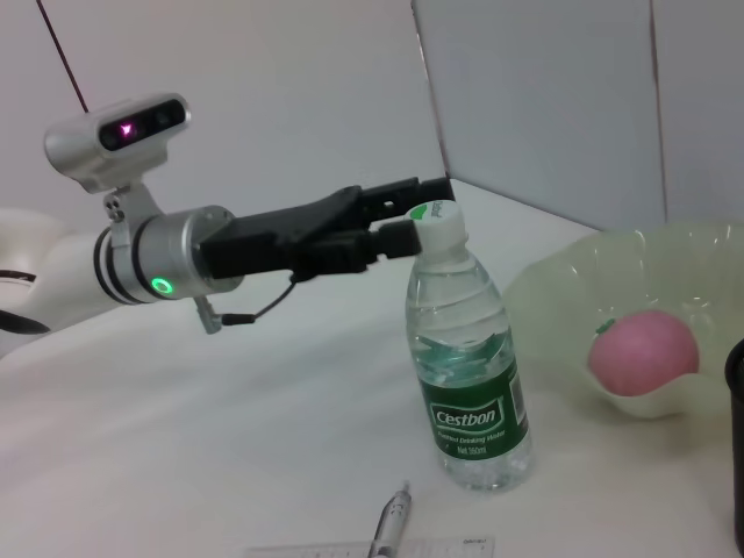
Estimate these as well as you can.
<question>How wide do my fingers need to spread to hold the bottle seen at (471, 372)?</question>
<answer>Roughly 5.8 cm.</answer>
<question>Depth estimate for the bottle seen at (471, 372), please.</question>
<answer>The bottle seen at (471, 372) sits about 39.1 cm away.</answer>
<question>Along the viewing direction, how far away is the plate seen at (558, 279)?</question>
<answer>55.4 cm, roughly.</answer>
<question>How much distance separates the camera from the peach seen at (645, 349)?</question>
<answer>It's roughly 43.3 cm from the lens.</answer>
